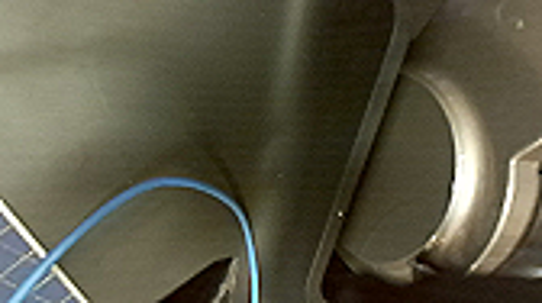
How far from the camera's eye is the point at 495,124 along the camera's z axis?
0.340ft

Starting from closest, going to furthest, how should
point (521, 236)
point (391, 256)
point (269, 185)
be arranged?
1. point (521, 236)
2. point (391, 256)
3. point (269, 185)

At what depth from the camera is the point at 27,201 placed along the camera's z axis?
13.0 centimetres

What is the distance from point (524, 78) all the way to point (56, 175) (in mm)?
191

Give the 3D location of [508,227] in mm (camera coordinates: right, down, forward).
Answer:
(87, 24, 104)

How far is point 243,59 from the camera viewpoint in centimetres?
14.8

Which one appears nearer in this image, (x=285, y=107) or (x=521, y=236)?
(x=521, y=236)

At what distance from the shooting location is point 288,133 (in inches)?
6.31

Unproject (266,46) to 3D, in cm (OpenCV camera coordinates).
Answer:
(0.0, -5.9, 14.9)

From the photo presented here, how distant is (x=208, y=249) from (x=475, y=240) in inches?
5.13

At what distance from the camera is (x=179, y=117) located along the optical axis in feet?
0.476

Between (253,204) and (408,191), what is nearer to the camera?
(408,191)

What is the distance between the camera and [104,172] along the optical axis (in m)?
0.140

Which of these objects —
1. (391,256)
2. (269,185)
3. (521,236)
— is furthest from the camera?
(269,185)

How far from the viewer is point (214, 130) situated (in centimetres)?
15.3

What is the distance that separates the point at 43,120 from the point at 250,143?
95 mm

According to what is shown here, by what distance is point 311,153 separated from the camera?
155mm

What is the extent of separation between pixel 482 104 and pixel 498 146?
0.017m

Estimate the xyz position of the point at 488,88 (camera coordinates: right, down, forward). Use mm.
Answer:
(82, -26, 106)

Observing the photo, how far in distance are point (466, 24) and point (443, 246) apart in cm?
9.0

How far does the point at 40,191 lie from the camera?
0.131 m

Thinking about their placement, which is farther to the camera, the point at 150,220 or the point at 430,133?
the point at 150,220

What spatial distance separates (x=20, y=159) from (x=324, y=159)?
5.48 inches
